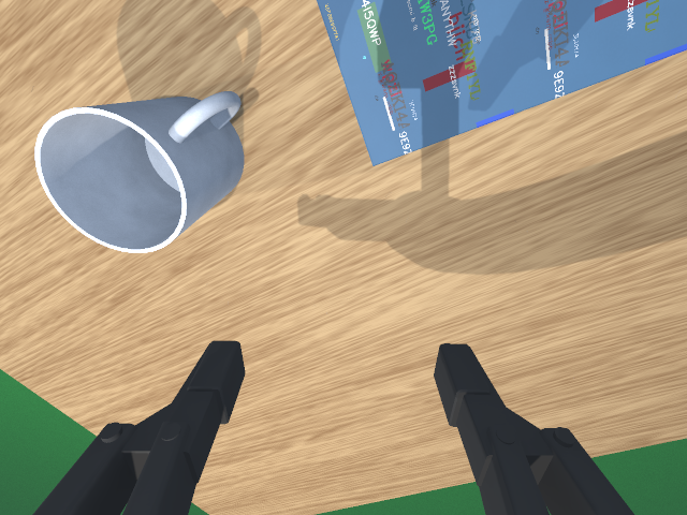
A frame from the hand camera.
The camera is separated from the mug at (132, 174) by 0.273 m.
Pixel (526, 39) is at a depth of 0.167 m.
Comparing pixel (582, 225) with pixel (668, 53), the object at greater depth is pixel (582, 225).
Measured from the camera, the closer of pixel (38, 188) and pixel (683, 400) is pixel (38, 188).
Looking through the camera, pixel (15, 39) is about 0.259 m away.
